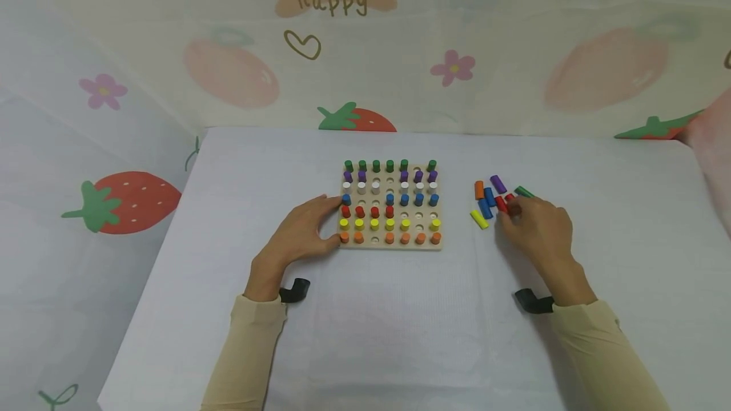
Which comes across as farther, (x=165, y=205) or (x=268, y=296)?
(x=165, y=205)

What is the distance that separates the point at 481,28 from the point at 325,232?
1.394ft

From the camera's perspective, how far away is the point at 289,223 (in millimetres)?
486

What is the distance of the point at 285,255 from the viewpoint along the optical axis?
44.3cm

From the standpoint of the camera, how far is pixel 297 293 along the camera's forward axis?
0.477 metres

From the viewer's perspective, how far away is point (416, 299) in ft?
1.620

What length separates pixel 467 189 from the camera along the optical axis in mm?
561

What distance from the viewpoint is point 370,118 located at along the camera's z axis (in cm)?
60.4

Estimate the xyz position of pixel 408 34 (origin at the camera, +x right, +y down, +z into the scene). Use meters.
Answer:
(0.057, -0.279, 0.431)

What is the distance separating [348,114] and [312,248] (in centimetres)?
31.6

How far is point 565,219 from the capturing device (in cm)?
45.5

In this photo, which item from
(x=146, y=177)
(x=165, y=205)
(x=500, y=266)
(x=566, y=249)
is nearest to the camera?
(x=566, y=249)

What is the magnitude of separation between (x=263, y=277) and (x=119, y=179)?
1.367 ft

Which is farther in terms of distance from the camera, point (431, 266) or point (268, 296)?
point (431, 266)

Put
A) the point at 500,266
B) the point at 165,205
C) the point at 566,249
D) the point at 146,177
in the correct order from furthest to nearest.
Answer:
1. the point at 165,205
2. the point at 146,177
3. the point at 500,266
4. the point at 566,249

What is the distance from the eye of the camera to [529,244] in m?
0.427

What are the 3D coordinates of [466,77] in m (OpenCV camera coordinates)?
(0.162, -0.237, 0.489)

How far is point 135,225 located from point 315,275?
1.519 feet

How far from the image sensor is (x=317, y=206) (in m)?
0.520

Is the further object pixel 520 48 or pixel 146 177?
pixel 146 177

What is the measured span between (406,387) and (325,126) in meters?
0.555

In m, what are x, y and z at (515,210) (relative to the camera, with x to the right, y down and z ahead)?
(0.256, 0.010, 0.513)

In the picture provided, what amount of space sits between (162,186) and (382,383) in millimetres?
642
